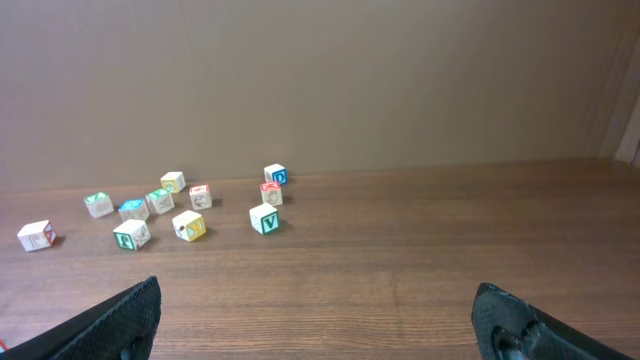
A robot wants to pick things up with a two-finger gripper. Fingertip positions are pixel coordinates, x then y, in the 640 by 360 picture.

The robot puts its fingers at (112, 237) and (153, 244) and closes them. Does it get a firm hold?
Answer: Yes

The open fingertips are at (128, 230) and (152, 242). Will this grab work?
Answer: Yes

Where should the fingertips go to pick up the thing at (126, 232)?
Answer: [[110, 248], [156, 230]]

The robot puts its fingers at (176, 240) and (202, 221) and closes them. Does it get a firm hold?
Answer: Yes

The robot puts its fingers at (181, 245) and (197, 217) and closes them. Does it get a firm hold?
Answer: Yes

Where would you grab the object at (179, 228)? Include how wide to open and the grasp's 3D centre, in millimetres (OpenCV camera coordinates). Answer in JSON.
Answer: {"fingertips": [[168, 243], [205, 218]], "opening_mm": 67, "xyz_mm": [-185, 73, 464]}

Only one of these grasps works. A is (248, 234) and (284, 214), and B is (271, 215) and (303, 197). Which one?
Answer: A

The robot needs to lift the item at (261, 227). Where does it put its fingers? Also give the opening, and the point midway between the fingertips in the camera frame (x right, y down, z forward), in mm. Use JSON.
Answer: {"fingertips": [[245, 226], [285, 218]], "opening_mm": 59, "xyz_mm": [-74, 63, 466]}

